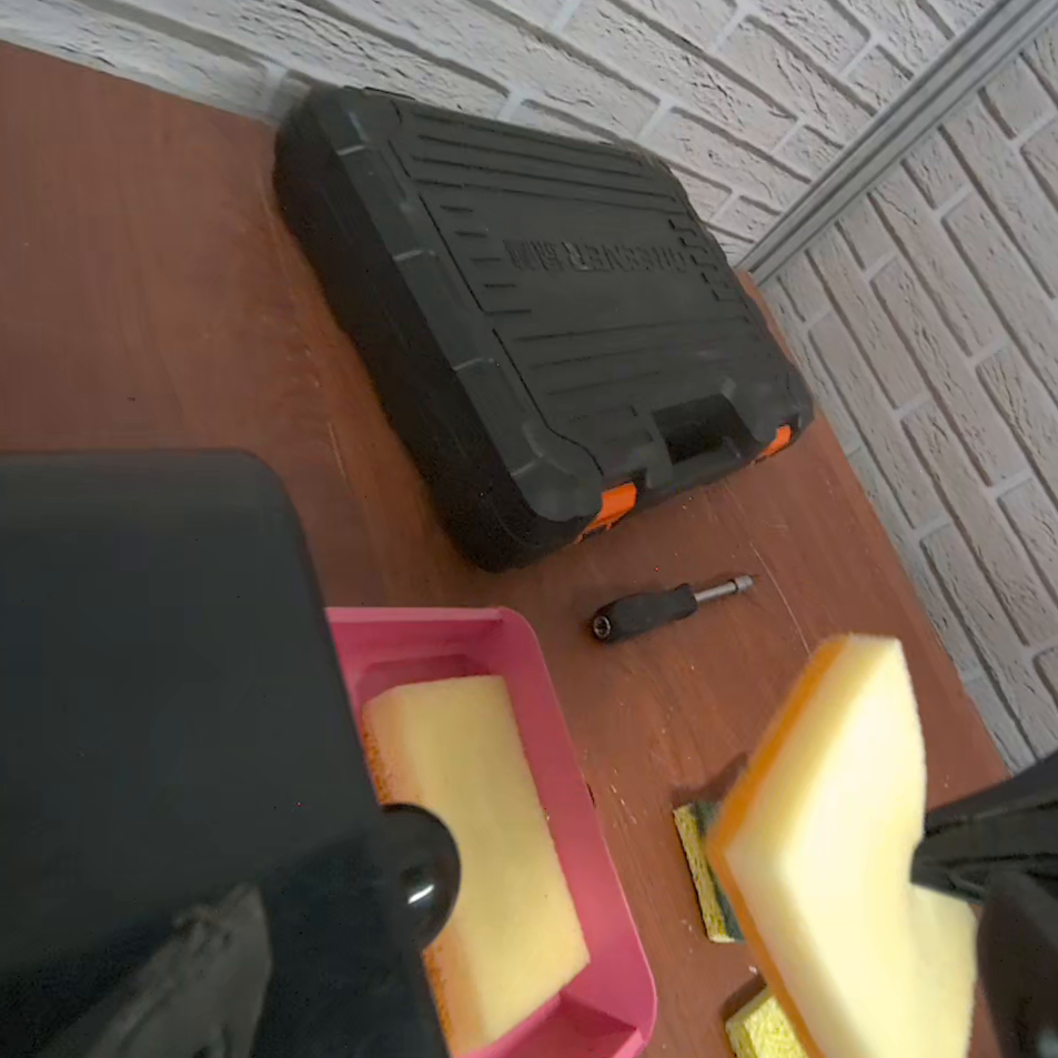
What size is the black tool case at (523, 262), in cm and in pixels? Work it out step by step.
True size ≈ 26.8 cm
Opposite edges: (444, 110), (651, 505)
Apparent size = √((651 - 444)² + (505 - 110)²) = 446 px
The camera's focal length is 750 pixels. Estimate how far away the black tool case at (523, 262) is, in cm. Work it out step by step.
Depth = focal length × true size / apparent size = 750 × 26.8 / 446 = 45.1 cm
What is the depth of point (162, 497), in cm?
14.9
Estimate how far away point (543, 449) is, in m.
0.382
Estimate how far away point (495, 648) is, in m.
0.347
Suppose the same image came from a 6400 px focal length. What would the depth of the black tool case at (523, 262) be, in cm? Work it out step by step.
Depth = focal length × true size / apparent size = 6400 × 26.8 / 446 = 384.6 cm
